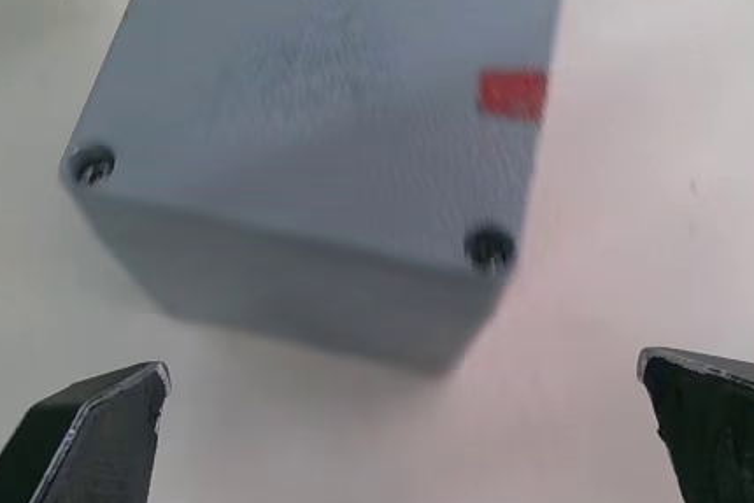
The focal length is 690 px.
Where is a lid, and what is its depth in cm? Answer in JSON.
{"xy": [316, 79], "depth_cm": 11.0}
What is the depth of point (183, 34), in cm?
11.3
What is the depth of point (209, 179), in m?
0.104
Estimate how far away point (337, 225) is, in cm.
10.2
